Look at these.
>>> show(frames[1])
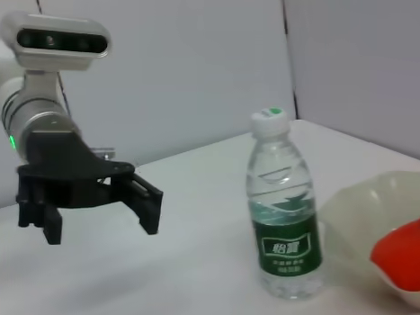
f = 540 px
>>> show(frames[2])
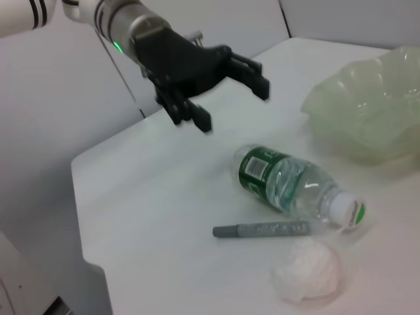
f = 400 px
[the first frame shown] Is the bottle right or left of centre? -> Right.
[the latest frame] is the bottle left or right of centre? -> Right.
